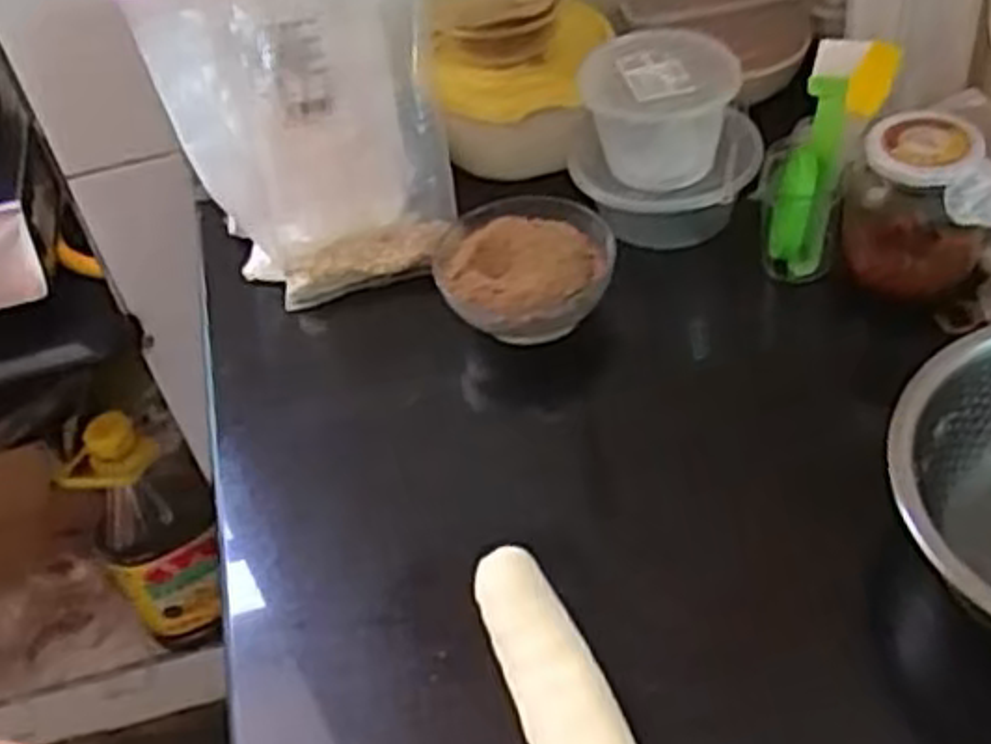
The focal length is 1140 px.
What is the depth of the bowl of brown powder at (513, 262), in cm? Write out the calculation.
Endpoints: (431, 270), (614, 270)
Physical span ≈ 12.5 cm
Span in pixels = 614 - 431 = 183 px
Distance = focal length × physical span / span in pixels = 1140 × 12.5 / 183 = 77.9 cm
